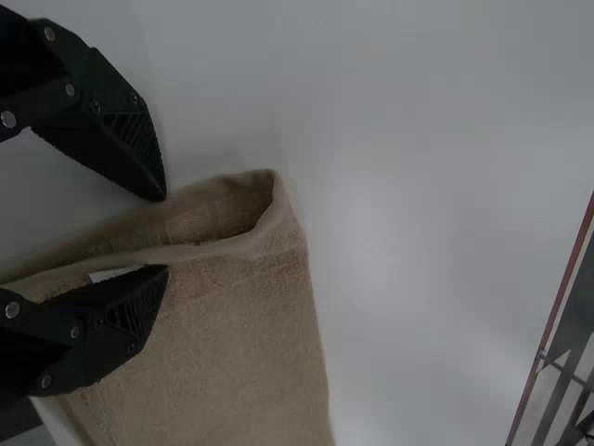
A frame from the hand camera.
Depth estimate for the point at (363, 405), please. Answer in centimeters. The depth is 37.6 centimeters.
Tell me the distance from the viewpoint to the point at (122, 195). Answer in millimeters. Approximately 185 millimeters.
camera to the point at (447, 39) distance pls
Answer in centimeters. 24.8 centimeters from the camera.
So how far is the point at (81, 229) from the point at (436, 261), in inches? Around 11.5 inches, point to point.
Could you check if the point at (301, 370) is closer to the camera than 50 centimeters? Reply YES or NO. YES
